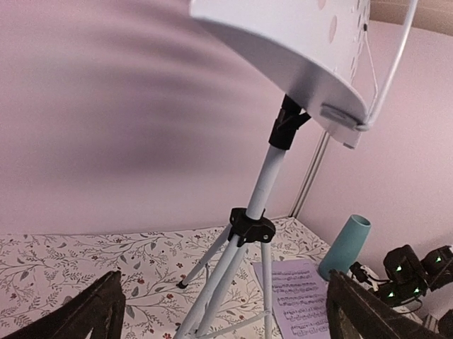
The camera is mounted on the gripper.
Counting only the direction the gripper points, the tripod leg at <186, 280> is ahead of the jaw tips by 0.261m.
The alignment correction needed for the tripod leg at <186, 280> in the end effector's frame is 0.083m left and 0.340m down.
